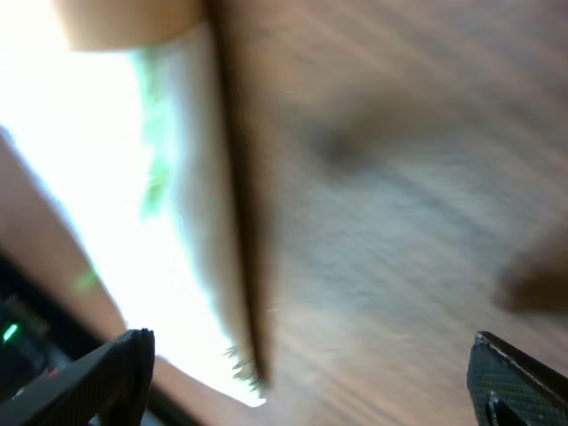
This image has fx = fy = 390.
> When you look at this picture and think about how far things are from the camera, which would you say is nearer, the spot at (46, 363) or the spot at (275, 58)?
The spot at (275, 58)
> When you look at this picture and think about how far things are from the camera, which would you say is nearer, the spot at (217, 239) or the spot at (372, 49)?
The spot at (372, 49)
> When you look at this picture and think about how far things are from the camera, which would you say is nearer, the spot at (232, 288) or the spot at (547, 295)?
The spot at (547, 295)
